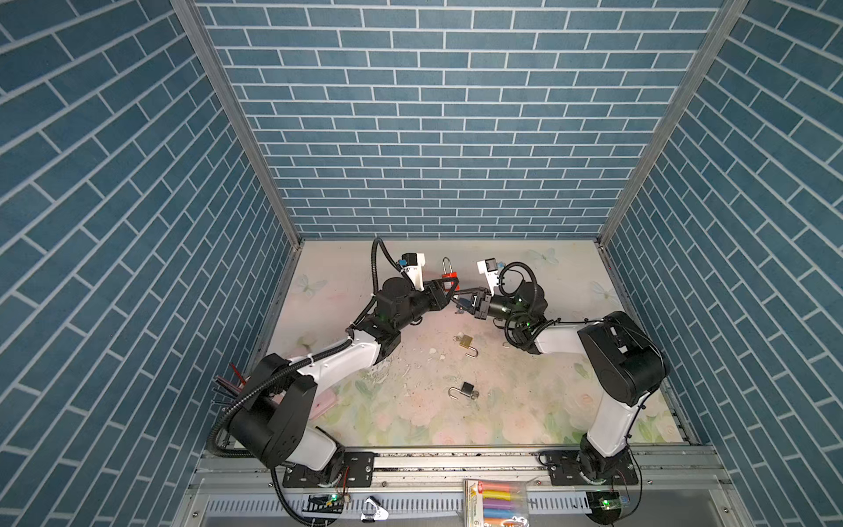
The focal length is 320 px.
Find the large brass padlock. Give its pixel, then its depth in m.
(466, 340), 0.968 m
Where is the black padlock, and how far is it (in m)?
(468, 389), 0.864 m
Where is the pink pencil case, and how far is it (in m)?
(328, 398), 0.829 m
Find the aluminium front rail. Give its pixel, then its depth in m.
(703, 468), 0.773 m
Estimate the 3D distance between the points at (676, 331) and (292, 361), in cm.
97.8
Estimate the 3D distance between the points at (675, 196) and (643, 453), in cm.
68.1
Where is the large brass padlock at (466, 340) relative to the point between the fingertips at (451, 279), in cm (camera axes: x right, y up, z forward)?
5.0, -18.6, 14.8
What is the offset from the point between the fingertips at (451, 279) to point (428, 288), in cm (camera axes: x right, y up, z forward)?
-5.5, -1.8, -9.4
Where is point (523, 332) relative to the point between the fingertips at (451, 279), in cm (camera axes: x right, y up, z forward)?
16.4, -12.1, -6.5
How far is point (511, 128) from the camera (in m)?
0.936
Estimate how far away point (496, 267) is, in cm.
79.2
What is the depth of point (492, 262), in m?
0.792
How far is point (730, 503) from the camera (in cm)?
72.2
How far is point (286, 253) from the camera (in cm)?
123.5
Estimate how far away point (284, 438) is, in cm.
43.9
